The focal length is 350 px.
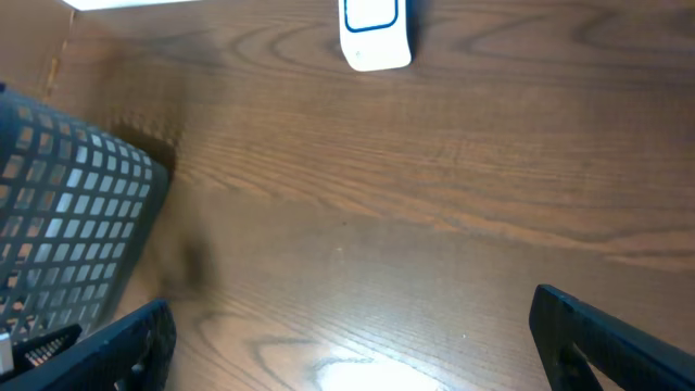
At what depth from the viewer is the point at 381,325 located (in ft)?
1.474

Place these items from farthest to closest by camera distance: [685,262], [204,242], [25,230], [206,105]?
1. [206,105]
2. [204,242]
3. [25,230]
4. [685,262]

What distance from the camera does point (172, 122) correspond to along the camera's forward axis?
652 millimetres

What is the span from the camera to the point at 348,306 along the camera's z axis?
470 mm

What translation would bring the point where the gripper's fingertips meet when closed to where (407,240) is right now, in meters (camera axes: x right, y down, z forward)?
(0.082, 0.025, 0.359)

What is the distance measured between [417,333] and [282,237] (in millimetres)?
230

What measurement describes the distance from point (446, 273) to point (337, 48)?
14.38 inches

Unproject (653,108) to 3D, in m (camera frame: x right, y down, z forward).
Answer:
(0.334, -0.093, 0.378)

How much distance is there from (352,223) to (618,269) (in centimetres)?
30.4

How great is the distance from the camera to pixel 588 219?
384 millimetres

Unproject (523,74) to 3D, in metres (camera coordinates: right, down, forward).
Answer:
(0.222, -0.148, 0.432)

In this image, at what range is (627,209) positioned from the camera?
372mm

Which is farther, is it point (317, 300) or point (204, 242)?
point (204, 242)

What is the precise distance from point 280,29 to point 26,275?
50.4 cm

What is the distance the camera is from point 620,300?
361 mm

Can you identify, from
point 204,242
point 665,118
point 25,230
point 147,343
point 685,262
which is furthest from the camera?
point 204,242

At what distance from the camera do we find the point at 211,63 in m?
0.639

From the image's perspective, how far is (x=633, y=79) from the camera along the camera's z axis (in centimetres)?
38.9

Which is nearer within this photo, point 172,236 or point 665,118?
point 665,118

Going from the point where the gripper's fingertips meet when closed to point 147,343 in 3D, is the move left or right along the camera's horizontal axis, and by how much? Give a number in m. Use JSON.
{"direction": "left", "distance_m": 0.046}

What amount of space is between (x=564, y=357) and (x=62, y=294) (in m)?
0.625

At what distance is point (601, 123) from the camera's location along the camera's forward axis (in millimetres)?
394

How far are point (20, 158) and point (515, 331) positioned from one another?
0.587m

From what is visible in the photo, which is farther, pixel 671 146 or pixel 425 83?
pixel 425 83

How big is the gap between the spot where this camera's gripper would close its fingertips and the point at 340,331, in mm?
403

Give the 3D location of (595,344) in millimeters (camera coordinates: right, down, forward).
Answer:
(53, 32, 73)

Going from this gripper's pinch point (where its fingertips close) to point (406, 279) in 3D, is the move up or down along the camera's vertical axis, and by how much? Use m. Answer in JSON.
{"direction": "down", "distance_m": 0.074}
